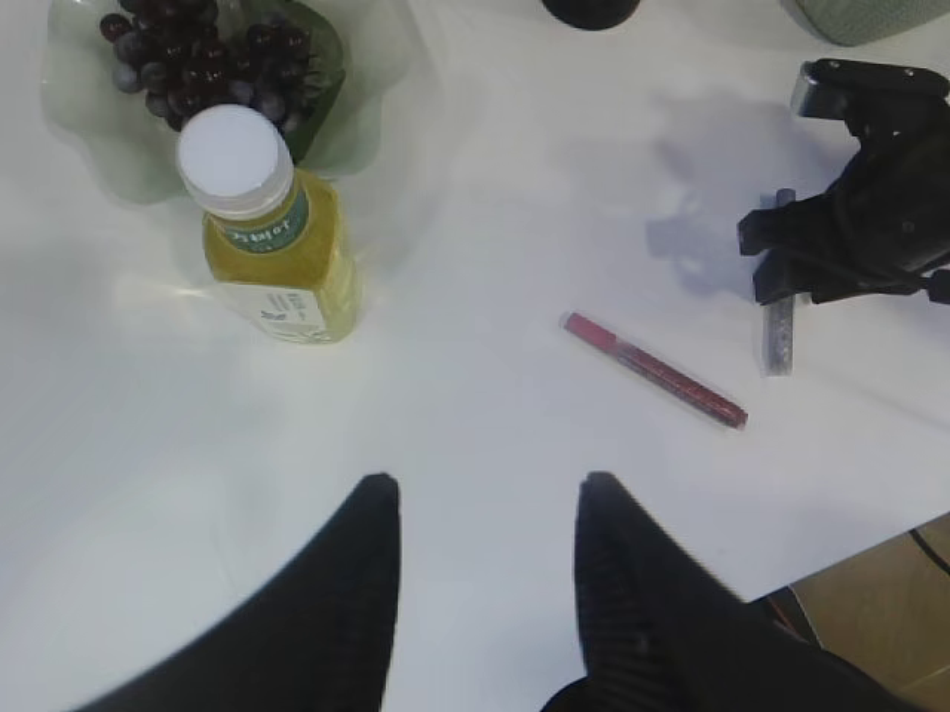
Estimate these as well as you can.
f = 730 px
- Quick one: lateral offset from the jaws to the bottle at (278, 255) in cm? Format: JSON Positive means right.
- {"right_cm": -9.3}
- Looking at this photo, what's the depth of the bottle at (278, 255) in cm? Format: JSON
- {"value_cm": 33.0}
